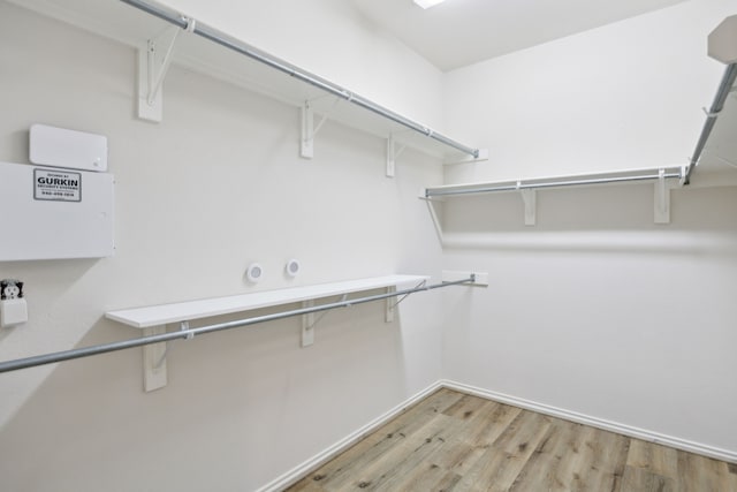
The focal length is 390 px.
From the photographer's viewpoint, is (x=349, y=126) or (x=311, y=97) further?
(x=349, y=126)

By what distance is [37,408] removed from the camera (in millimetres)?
1199

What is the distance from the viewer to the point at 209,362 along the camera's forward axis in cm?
163

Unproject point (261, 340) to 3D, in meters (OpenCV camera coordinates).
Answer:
(-0.49, 0.44, 1.83)

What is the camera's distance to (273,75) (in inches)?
65.6

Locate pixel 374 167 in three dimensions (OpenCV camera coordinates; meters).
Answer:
(0.04, -0.50, 2.52)

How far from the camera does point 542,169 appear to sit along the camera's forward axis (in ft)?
9.17

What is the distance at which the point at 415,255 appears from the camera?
290 centimetres

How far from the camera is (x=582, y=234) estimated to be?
2635mm

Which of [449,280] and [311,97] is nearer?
[311,97]

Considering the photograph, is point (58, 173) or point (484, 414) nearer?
point (58, 173)

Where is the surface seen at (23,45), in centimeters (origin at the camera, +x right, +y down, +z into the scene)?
(-103, -60, 117)

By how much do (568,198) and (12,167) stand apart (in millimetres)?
2833

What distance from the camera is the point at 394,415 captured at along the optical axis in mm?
2676

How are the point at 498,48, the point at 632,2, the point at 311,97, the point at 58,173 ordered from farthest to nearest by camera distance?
1. the point at 498,48
2. the point at 632,2
3. the point at 311,97
4. the point at 58,173

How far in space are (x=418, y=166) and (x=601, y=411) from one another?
6.76 ft

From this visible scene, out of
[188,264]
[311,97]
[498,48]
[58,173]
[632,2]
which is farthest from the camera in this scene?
[498,48]

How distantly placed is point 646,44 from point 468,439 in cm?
264

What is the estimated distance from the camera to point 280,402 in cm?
191

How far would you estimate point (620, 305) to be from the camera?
2.51 m

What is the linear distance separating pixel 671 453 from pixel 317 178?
8.41 ft

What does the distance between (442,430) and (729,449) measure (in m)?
1.57

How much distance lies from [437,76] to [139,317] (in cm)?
279
